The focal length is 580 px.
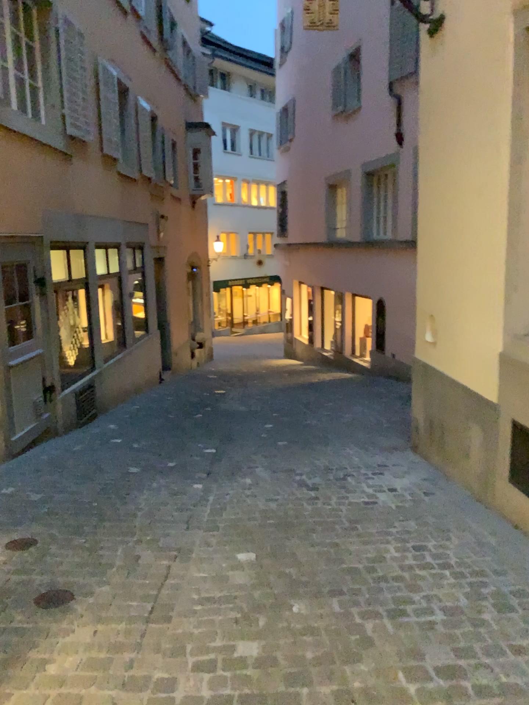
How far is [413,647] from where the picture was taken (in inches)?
89.1

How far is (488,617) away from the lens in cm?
246

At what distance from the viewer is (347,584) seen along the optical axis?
2.80 meters

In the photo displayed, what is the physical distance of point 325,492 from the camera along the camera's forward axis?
4172 mm

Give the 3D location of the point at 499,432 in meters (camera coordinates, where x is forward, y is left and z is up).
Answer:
(3.55, -1.44, -0.54)

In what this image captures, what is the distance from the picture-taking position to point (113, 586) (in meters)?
2.87

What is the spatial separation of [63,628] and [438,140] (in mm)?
4050

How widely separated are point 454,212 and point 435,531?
2.23 meters

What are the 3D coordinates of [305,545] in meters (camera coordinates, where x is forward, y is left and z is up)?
(3.28, -0.24, -1.13)

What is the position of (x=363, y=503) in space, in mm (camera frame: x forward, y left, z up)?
(3910, -675, -1072)

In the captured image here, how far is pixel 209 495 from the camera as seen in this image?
4.22m

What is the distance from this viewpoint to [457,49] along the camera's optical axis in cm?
399

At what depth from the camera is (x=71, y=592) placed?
9.21ft

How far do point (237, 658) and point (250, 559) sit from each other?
2.98 feet

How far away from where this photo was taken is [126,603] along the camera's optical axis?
2703 mm

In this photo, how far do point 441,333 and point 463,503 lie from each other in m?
1.36

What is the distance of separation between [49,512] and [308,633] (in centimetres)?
220
